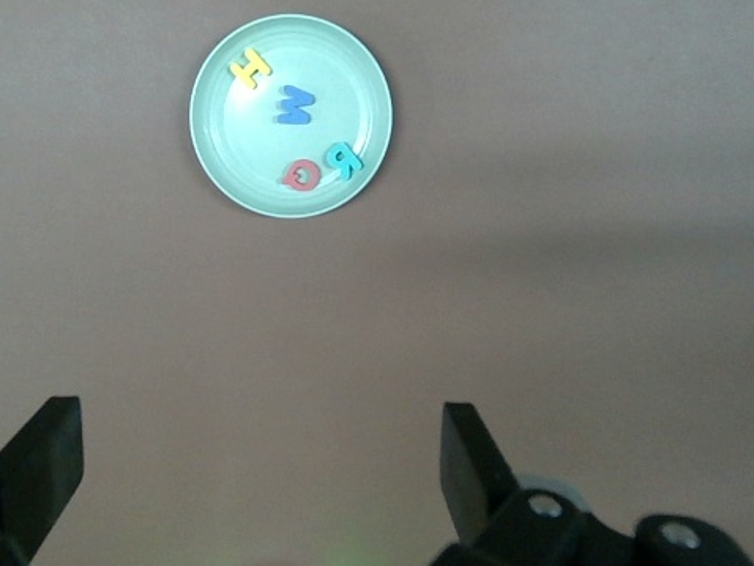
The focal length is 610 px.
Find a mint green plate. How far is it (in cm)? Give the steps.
Location: (291, 125)
Opposite edges: (291, 14), (291, 216)
Span in pixels = 216 - 14 = 202 px
Actual span ~ 19.8 cm
Distance = focal length * actual span / span in pixels = 610 * 19.8 / 202 = 59.8 cm
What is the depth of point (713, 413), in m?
0.668
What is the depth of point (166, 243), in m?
0.652
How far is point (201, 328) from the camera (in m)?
0.666
